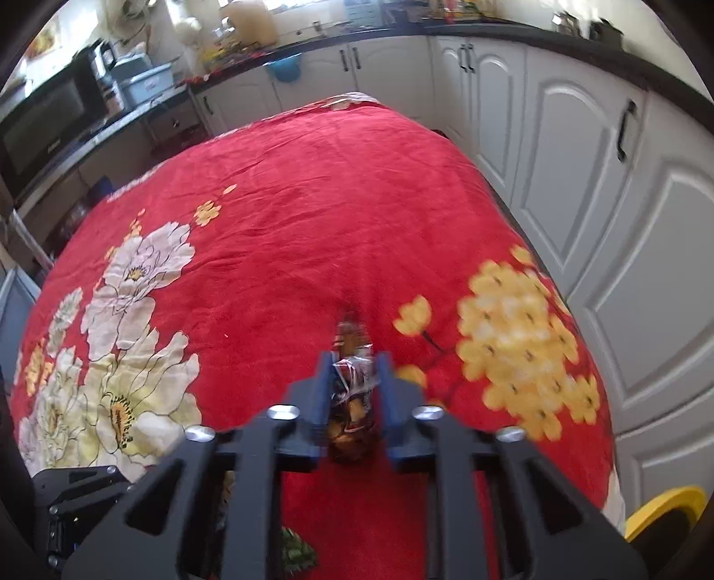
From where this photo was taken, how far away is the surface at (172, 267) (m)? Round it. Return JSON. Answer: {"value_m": 0.20}
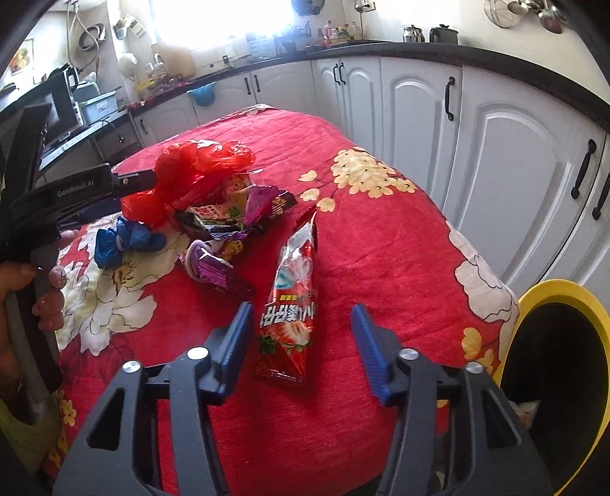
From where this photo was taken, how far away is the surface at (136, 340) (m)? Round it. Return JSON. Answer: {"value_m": 0.12}
